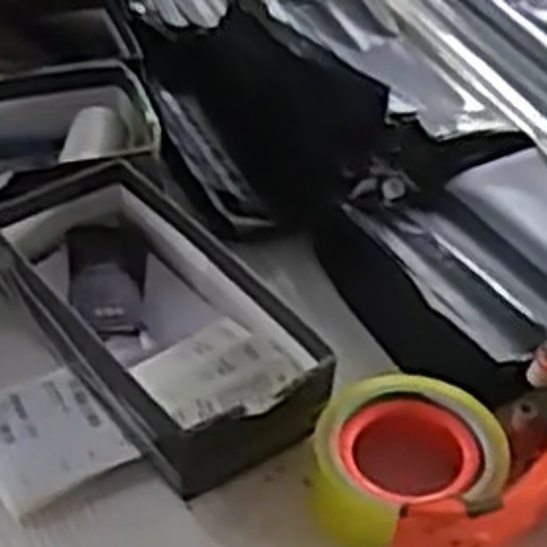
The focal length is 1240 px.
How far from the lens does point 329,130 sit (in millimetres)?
871

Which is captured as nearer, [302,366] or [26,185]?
[302,366]

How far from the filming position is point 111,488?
2.173 ft

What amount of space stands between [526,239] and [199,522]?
0.910ft

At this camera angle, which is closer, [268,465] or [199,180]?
[268,465]

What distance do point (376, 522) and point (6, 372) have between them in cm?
24.0

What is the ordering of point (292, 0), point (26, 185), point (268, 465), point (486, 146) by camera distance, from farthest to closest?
point (292, 0)
point (486, 146)
point (26, 185)
point (268, 465)

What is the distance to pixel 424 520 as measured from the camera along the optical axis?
596mm

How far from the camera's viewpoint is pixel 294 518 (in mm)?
659

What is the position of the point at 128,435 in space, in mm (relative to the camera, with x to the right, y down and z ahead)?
(-80, 90, 677)

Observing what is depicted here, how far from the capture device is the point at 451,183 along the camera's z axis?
82.0 centimetres

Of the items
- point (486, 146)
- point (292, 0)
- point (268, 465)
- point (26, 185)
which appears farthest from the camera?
point (292, 0)

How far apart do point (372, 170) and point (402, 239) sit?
0.158 ft

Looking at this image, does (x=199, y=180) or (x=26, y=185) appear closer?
(x=26, y=185)

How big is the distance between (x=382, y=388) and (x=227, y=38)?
0.394m

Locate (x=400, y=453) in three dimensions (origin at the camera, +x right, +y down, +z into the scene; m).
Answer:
(0.065, 0.093, 0.648)

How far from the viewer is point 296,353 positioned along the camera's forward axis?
2.283 ft

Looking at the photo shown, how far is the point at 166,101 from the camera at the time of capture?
929mm

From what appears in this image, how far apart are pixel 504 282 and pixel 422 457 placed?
0.154 meters

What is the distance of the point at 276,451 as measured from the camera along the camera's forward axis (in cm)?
67.7

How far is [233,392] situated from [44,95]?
31.3cm

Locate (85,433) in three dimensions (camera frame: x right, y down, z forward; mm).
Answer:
(-105, 90, 685)

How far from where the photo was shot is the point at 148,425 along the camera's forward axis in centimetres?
65.4
